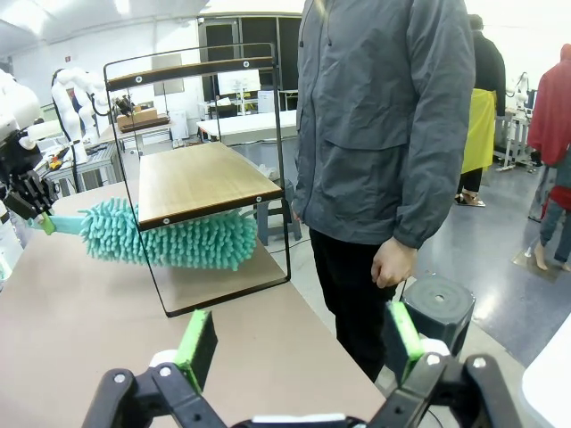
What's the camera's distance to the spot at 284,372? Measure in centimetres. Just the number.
36.1
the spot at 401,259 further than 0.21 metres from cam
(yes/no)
yes
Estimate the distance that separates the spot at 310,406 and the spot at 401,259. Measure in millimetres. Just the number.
297
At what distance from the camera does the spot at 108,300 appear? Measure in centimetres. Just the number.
49.0
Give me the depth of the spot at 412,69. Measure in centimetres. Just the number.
46.8
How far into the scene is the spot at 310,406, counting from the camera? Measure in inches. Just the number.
12.4
